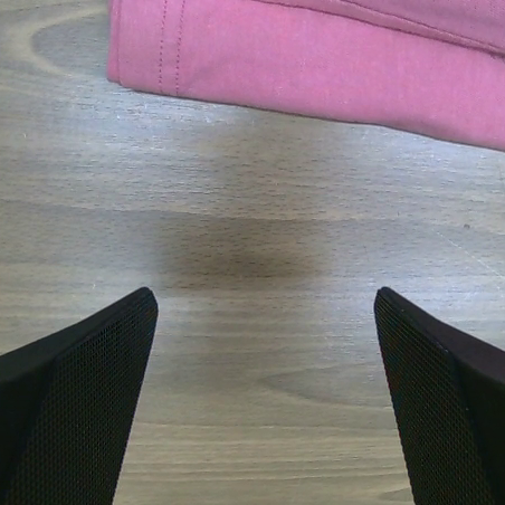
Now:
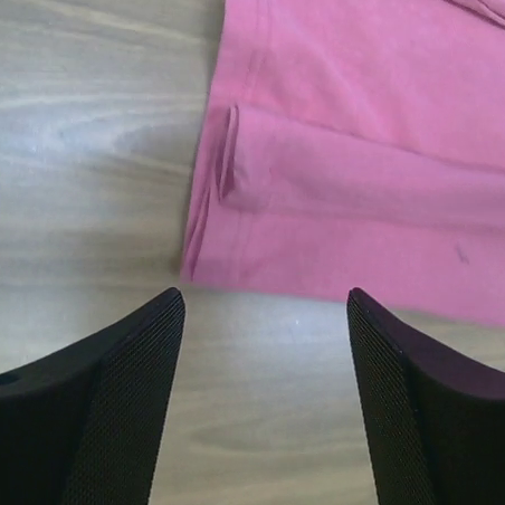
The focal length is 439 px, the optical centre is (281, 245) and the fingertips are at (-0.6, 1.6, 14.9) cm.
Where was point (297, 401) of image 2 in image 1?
[376, 351]
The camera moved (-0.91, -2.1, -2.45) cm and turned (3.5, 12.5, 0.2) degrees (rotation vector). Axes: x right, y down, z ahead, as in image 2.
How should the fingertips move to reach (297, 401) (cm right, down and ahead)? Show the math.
Match in image 1: (376, 351)
Lens distortion: small
With the camera's turn undone = (376, 351) rotated by (-3.5, -12.5, -0.2) degrees = (280, 377)
Parallax in y = 377 − 401 = -24 px
Pixels from centre = 377 − 245 = 132 px
Depth = (focal length × move down − pixels from centre × move ahead) / parallax = (439 × (-2.1) − 132 × (-2.45)) / (-24) = (-921.9 − (-323.4)) / (-24) = -598.5 / (-24) = 24.9 cm
Right of the camera = (x − centre x) × depth / focal length = (297 − 281) × 24.9 / 439 = 0.9 cm
Down from the camera = (y − centre y) × depth / focal length = (401 − 245) × 24.9 / 439 = 8.8 cm
Offset = (right, down, depth) − fingertips = (0.9, 8.8, 24.9) − (-0.6, 1.6, 14.9) = (1.5, 7.2, 10.0) cm
If I closed now, would that point be between the fingertips? no
